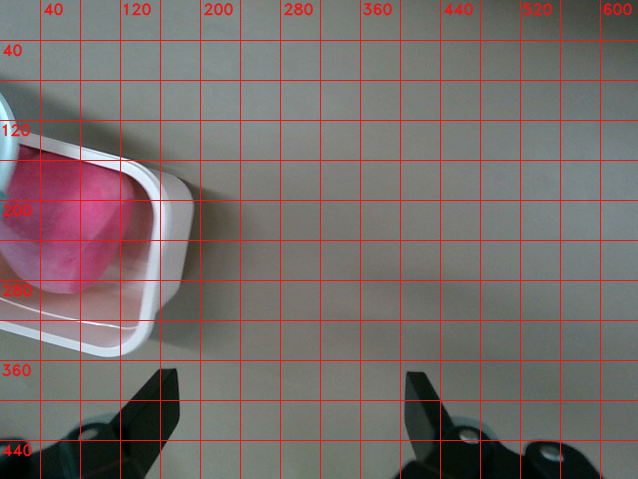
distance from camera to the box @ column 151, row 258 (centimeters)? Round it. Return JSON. {"answer_cm": 42}
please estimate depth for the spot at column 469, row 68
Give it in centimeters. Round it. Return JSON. {"answer_cm": 50}
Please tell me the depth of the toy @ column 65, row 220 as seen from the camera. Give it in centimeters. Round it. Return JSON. {"answer_cm": 45}
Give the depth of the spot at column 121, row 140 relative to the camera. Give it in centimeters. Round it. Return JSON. {"answer_cm": 55}
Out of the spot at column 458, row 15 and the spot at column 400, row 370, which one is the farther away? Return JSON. {"answer": "spot at column 400, row 370"}
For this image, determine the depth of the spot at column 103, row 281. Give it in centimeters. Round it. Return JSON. {"answer_cm": 57}
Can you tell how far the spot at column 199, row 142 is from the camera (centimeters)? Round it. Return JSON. {"answer_cm": 54}
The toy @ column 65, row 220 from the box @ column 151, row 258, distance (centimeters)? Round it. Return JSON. {"answer_cm": 13}
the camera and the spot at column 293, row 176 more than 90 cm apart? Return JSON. {"answer": false}
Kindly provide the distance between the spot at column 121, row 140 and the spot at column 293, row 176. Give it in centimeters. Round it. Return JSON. {"answer_cm": 25}
